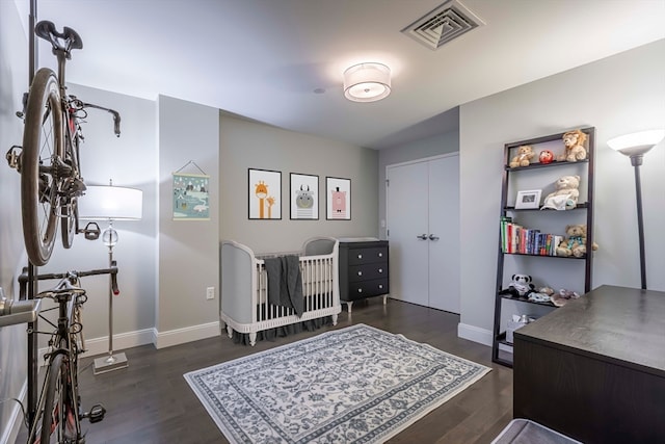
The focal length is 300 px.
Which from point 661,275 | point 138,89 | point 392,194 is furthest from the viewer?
point 392,194

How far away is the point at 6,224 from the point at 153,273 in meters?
1.58

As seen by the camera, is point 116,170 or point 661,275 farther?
point 116,170

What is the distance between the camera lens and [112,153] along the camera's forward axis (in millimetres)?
2691

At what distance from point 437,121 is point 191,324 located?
3.41 meters

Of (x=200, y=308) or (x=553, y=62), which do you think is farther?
(x=200, y=308)

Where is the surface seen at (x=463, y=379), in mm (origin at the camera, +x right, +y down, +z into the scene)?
(957, 1142, 2184)

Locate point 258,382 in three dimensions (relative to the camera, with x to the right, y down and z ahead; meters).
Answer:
(-0.53, 1.14, 2.14)

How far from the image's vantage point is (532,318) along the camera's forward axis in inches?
95.2

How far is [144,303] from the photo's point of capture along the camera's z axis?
287 centimetres

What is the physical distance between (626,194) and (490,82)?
1268mm

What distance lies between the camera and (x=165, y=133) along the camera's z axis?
2.80m

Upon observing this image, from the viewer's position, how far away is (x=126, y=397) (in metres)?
1.96

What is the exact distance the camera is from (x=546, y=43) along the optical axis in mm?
1934

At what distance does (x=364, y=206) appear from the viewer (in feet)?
15.5

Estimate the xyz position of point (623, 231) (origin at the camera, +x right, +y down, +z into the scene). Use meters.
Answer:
(2.01, 0.06, 2.07)

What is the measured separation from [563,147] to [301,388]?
2662 mm

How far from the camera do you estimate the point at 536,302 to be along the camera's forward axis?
224cm

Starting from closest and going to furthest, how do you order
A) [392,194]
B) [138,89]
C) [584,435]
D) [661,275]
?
[584,435] < [661,275] < [138,89] < [392,194]

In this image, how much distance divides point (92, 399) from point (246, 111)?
105 inches

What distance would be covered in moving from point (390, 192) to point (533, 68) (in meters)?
2.61

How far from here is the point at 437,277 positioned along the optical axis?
4047 mm

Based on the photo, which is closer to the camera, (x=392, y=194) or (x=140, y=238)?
(x=140, y=238)
